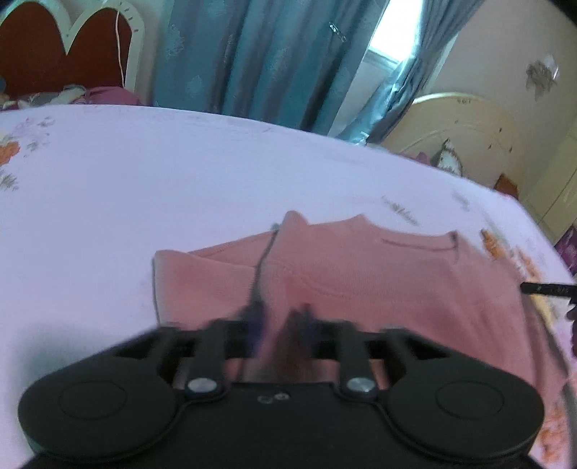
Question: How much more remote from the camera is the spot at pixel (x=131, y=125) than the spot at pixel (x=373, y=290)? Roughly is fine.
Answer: From the camera, the spot at pixel (x=131, y=125) is more distant than the spot at pixel (x=373, y=290) by 8 centimetres.

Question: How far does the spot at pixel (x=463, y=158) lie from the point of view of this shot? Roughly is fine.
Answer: The depth of the spot at pixel (x=463, y=158) is 142 centimetres.

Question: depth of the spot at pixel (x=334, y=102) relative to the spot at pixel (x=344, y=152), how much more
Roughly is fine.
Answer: The range offset of the spot at pixel (x=334, y=102) beyond the spot at pixel (x=344, y=152) is 66 centimetres.

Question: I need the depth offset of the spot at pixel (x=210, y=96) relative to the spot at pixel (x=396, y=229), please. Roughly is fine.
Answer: The depth gap between the spot at pixel (x=396, y=229) and the farther spot at pixel (x=210, y=96) is 67 centimetres.

